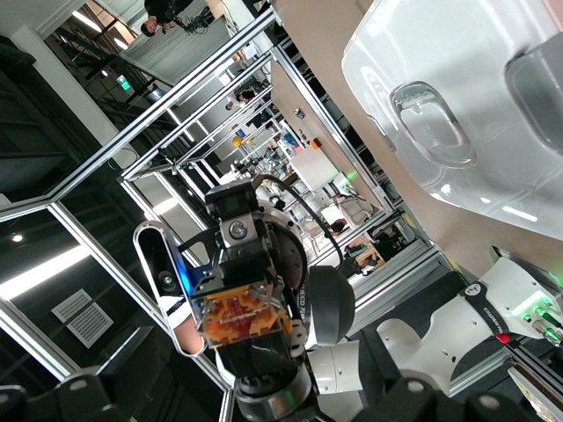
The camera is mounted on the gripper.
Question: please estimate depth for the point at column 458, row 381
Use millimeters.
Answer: 1583mm.

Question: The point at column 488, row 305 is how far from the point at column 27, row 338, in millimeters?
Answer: 1156mm.

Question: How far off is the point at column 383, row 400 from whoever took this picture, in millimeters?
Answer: 100mm.

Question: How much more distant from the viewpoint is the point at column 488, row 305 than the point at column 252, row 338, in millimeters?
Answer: 554mm.

